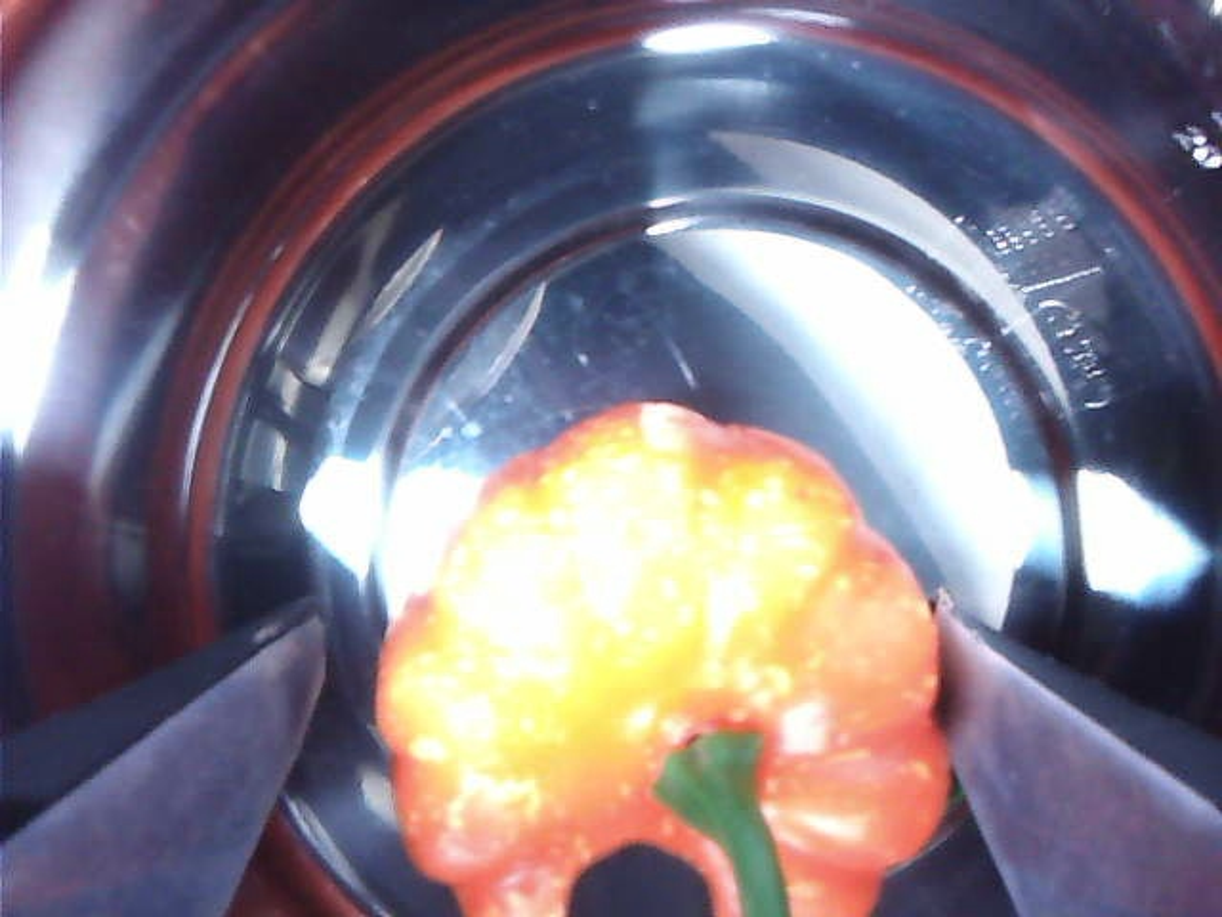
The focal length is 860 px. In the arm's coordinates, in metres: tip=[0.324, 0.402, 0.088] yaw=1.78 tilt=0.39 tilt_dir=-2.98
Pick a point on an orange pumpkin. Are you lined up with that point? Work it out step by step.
Orange pumpkin: pixel (652, 650)
Spot straight below the gripper: (625, 622)
Gap right in the image ≈ 0.003 m
Gap up in the image ≈ 0.003 m
Image right, in the arm's axes = (cos(yaw), sin(yaw)) = (cos(1.78), sin(1.78)) = (-0.208, 0.978)
Image up, in the arm's axes = (-sin(yaw), cos(yaw)) = (-0.978, -0.208)
Move = gap right × image right + gap up × image up = 0.003 × (-0.208, 0.978) + 0.003 × (-0.978, -0.208) = (-0.004, 0.002) m
New position = tip + move = (0.324, 0.402) + (-0.004, 0.002) = (0.320, 0.404) m
Length of the move = √((-0.004)² + 0.002²) = 0.004 m
Lined up (within 0.02 m)? 0.004 < 0.02, so yes
